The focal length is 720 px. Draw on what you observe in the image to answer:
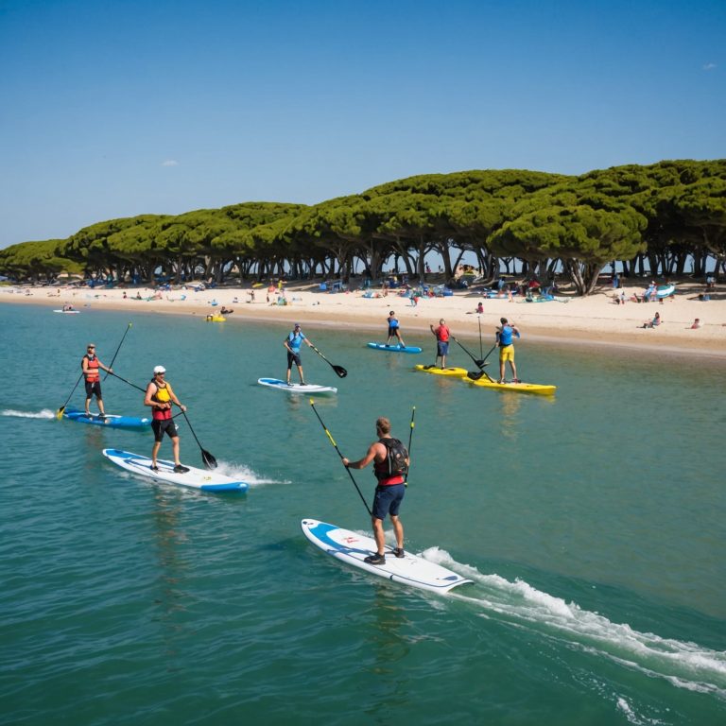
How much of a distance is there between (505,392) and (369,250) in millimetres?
46796

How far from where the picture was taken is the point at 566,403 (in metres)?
20.8

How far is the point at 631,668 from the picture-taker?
22.9 ft

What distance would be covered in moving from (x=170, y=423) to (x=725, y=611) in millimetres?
8996

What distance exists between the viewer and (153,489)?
12.4 meters

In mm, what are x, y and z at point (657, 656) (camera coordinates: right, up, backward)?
(2937, -2927, -7191)

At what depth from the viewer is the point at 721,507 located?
11789 millimetres

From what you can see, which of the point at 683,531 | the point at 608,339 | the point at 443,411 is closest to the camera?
the point at 683,531

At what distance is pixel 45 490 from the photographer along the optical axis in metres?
12.3

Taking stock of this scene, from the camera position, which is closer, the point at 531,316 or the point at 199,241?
the point at 531,316

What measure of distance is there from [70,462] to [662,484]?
11.2 metres

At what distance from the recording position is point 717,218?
1683 inches

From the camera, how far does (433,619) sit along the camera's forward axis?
7.96 meters

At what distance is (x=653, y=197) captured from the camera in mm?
48719

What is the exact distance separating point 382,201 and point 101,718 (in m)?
58.9

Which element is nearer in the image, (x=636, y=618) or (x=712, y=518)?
(x=636, y=618)

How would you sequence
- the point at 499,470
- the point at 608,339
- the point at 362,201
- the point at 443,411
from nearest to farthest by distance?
the point at 499,470
the point at 443,411
the point at 608,339
the point at 362,201

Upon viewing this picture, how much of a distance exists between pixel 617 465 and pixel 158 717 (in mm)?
10601

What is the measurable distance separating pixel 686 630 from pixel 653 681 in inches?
50.9

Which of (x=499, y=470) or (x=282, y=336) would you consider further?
(x=282, y=336)

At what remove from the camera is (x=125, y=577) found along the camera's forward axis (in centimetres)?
894

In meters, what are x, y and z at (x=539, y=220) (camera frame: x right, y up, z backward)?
(11.39, 9.19, -46.59)

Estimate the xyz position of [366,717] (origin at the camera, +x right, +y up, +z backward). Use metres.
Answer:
(0.03, -3.10, -6.31)
